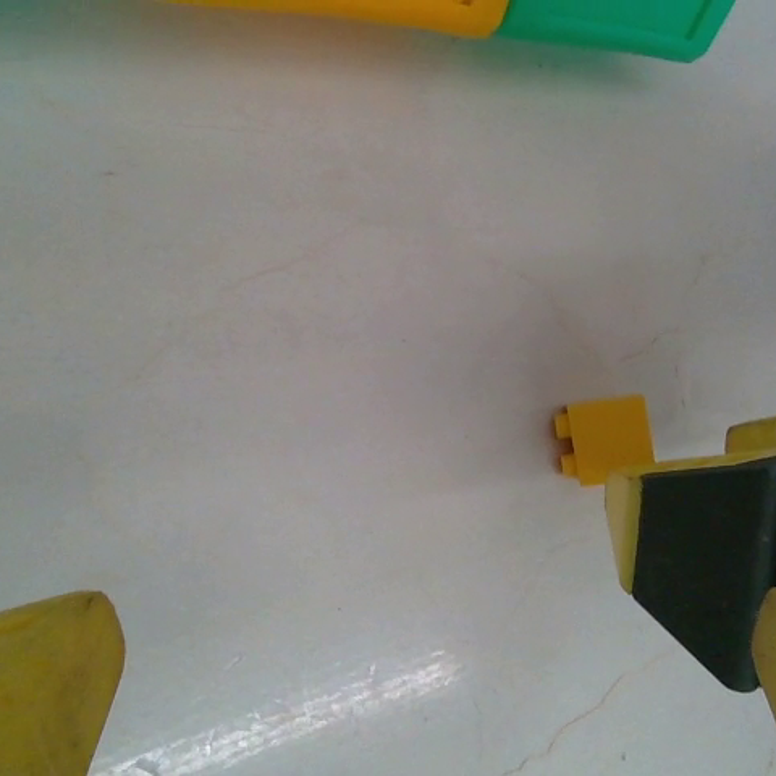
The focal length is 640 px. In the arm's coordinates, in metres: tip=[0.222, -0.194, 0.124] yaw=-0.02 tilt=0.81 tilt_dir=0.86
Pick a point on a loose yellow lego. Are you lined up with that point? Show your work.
Loose yellow lego: at (607, 440)
Going straight down, the gripper lands at: (229, 554)
Error right in the image ≈ 0.136 m
Error up in the image ≈ 0.035 m
Image right, in the arm's axes = (cos(yaw), sin(yaw)) = (cos(-0.02), sin(-0.02)) = (1.000, -0.020)
Image up, in the arm's axes = (-sin(yaw), cos(yaw)) = (0.020, 1.000)
Move = error right · image right + error up · image up = 0.136 · (1.000, -0.020) + 0.035 · (0.020, 1.000) = (0.137, 0.032) m
Target = tip + move = (0.222, -0.194) + (0.137, 0.032) = (0.359, -0.162) m
Length of the move = √(0.137² + 0.032²) = 0.141 m
Lined up (within 0.02 m)? 0.141 ≥ 0.02, so no
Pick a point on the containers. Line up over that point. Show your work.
Containers: at (603, 23)
Going straight down, the gripper lands at: (229, 554)
Error right in the image ≈ 0.122 m
Error up in the image ≈ 0.191 m
Image right, in the arm's axes = (cos(yaw), sin(yaw)) = (cos(-0.02), sin(-0.02)) = (1.000, -0.020)
Image up, in the arm's axes = (-sin(yaw), cos(yaw)) = (0.020, 1.000)
Move = error right · image right + error up · image up = 0.122 · (1.000, -0.020) + 0.191 · (0.020, 1.000) = (0.126, 0.189) m
Target = tip + move = (0.222, -0.194) + (0.126, 0.189) = (0.348, -0.005) m
Length of the move = √(0.126² + 0.189²) = 0.227 m
Lined up before moving (within 0.02 m)? 0.227 ≥ 0.02, so no
